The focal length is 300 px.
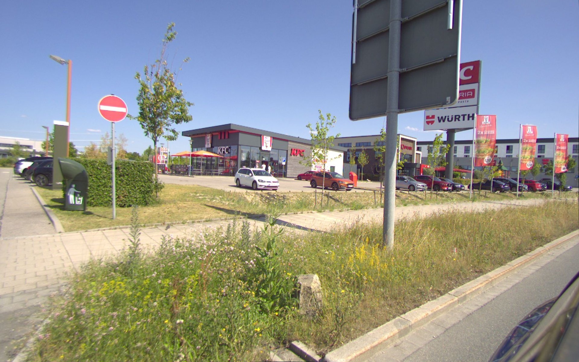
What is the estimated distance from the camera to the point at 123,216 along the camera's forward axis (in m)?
7.71

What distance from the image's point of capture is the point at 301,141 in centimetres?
4650

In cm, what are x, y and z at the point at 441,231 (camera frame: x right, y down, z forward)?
(396, 133, 763)

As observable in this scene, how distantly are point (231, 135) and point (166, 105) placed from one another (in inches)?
1187

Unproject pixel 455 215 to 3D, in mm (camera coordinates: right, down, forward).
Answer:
(5381, 1166, 9500)

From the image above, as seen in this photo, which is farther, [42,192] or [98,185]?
[42,192]

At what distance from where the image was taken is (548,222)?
880 centimetres

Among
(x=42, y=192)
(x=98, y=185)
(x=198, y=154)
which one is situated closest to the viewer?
(x=98, y=185)

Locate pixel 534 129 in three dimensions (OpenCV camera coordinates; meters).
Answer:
(22.83, -4.23, 27.42)

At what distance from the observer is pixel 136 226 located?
21.9 ft

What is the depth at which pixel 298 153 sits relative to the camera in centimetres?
4617

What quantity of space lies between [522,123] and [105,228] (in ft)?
110

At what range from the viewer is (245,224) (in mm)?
7483

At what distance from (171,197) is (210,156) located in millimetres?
29195

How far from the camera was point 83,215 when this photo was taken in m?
7.54

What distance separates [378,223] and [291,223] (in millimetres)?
2225

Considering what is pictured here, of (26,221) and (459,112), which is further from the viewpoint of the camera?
(459,112)

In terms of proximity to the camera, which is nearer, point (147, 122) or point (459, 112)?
point (147, 122)

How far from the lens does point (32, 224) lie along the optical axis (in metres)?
6.43

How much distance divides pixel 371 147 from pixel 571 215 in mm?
53705

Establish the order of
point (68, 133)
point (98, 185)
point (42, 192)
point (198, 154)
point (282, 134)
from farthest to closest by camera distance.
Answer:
point (282, 134)
point (198, 154)
point (68, 133)
point (42, 192)
point (98, 185)

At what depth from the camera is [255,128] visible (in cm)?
4056

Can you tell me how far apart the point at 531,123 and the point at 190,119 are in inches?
1220
